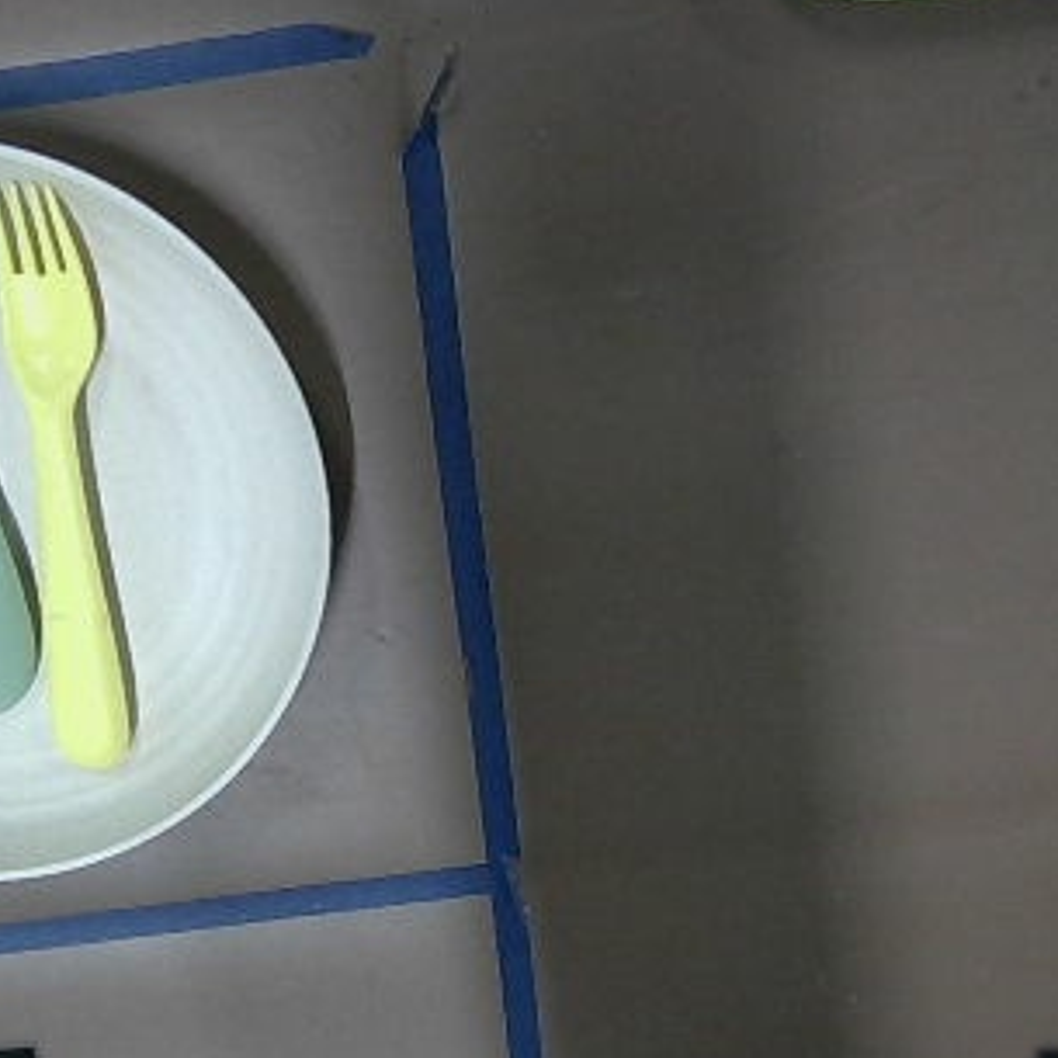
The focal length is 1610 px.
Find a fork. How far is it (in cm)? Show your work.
Pixel: (53, 327)
Edge pixels: (35, 184), (98, 767)
Apparent size = √((98 − 35)² + (767 − 184)²) = 586 px
Real size ≈ 16.0 cm
Distance = focal length × real size / apparent size = 1610 × 16.0 / 586 = 44.0 cm
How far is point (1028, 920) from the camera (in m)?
0.480
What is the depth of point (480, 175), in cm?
42.4
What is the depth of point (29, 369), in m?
0.425
